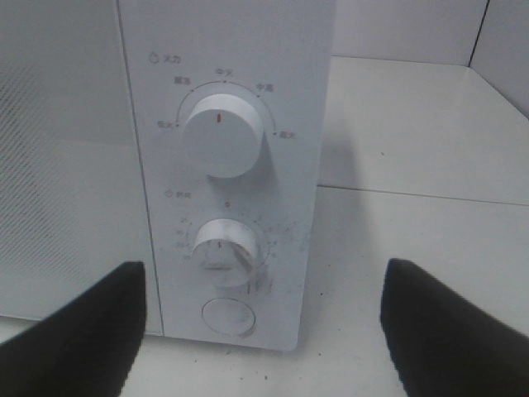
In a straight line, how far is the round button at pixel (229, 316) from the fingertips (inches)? 6.5
